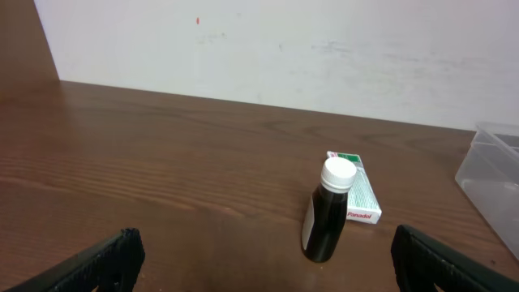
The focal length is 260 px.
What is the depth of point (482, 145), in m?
0.380
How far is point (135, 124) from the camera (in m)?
0.497
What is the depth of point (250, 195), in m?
0.358
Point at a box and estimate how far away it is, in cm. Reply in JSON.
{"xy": [487, 175], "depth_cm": 36.6}
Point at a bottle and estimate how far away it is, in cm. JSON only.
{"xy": [325, 219], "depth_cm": 24.9}
